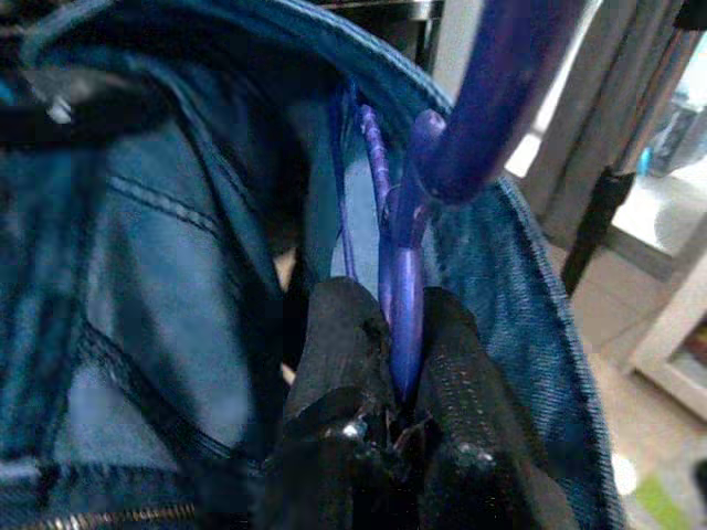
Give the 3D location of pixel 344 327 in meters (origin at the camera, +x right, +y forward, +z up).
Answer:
(-0.001, 0.072, -0.011)

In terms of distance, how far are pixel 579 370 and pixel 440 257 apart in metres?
0.053

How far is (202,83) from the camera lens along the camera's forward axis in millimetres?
181

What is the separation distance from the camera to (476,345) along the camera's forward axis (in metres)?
0.070

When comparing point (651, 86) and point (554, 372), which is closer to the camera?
point (554, 372)

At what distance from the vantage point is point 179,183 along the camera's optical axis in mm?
181

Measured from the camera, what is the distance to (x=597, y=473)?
95mm

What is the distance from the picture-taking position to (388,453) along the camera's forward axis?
0.197 ft

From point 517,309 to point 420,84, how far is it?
65 millimetres

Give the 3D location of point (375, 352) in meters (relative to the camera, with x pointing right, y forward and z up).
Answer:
(0.003, 0.069, -0.014)

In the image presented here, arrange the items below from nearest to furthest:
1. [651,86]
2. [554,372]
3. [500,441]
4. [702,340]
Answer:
[500,441], [554,372], [651,86], [702,340]

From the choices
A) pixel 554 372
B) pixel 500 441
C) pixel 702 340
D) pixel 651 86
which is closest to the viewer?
pixel 500 441

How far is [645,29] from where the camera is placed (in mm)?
1015

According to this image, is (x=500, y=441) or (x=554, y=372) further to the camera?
(x=554, y=372)

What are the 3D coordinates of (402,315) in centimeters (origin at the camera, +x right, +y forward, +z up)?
(0.8, 7.1, -0.9)

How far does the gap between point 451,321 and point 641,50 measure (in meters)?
1.267

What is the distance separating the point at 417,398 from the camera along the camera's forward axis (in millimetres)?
66

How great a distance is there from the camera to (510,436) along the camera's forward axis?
0.057 m

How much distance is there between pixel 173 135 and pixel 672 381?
1160 mm

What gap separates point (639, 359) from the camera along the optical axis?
3.385ft

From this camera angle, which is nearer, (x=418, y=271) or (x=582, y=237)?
(x=418, y=271)

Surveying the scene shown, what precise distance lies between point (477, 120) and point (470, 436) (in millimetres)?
39

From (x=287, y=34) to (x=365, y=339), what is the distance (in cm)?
10.8
